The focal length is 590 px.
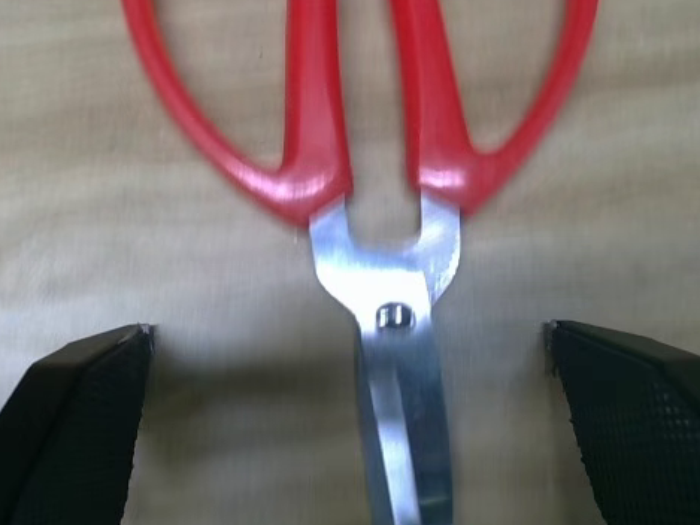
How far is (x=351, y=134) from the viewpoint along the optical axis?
110 mm

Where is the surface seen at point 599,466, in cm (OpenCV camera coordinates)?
(3.7, 3.1, 8.9)

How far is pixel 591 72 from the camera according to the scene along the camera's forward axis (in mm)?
117

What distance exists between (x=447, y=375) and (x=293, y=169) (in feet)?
0.144

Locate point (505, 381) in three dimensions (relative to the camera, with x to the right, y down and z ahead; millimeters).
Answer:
(26, 20, 102)

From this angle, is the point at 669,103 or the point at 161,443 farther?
the point at 669,103

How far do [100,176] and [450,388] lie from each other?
2.89 inches

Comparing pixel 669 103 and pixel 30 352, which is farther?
pixel 669 103

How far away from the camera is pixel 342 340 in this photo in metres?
0.101

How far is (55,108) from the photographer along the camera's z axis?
0.108 metres

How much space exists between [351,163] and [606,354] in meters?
0.053

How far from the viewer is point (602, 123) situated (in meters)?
0.116

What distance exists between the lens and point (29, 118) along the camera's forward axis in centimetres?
10.7

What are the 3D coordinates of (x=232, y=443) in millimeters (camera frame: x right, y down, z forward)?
(-20, 31, 99)

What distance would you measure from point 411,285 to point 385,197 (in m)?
0.018

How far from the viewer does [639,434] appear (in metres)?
0.079

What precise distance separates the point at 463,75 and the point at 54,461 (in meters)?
0.095

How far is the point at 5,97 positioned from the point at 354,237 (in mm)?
71

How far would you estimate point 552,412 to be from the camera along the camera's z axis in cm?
10.3

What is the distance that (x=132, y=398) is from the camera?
8.5 centimetres
